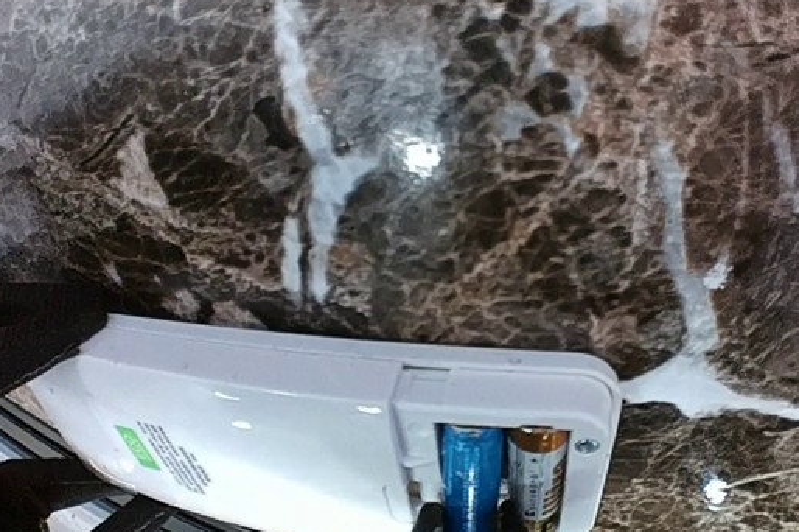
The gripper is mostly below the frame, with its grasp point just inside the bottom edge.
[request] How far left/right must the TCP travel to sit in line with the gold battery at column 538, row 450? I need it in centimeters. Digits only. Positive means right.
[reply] 1.1
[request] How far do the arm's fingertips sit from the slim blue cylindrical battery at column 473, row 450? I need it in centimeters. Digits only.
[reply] 2.4
